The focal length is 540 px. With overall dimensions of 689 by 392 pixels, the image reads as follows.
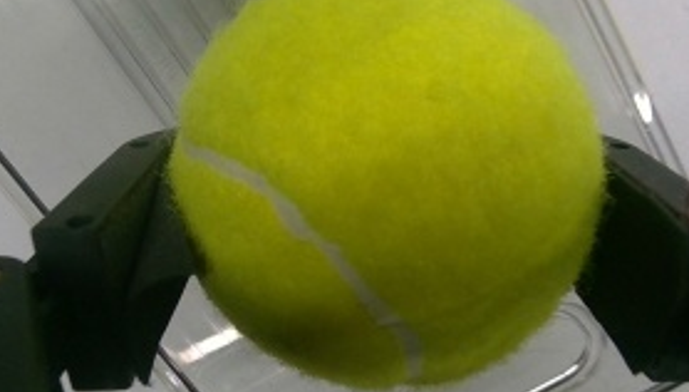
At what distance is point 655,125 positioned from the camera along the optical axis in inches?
6.44

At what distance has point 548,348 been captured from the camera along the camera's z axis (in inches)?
7.36

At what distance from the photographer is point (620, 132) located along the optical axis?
0.540 feet

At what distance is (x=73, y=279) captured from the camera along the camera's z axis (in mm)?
72

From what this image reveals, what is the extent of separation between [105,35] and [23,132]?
4.1 centimetres

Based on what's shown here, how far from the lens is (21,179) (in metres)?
0.17

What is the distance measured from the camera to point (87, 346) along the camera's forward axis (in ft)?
0.25

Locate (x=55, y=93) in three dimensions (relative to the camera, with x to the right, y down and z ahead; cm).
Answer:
(-8.6, -3.1, 16.1)

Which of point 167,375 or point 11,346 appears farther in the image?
point 167,375

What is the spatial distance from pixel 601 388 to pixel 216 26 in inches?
7.00

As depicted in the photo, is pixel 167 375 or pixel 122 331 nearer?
pixel 122 331

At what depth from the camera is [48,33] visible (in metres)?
0.16

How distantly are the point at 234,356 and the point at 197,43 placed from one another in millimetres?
105

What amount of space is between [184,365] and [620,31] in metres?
0.18

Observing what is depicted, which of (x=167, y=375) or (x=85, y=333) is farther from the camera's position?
(x=167, y=375)

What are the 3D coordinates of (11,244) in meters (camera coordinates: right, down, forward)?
(-0.112, 0.016, 0.180)

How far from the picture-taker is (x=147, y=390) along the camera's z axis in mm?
193
